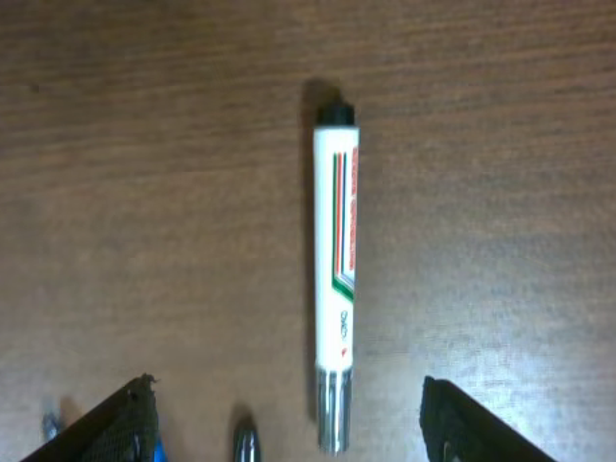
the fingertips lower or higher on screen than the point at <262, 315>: Lower
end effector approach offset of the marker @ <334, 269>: 7 cm
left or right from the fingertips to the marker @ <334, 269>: Right
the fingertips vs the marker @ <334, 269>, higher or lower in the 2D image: Lower
